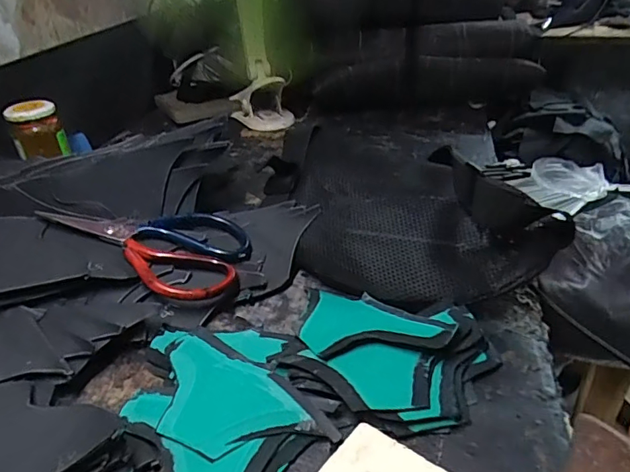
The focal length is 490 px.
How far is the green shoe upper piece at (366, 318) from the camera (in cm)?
38.6
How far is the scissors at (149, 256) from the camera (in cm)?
44.4
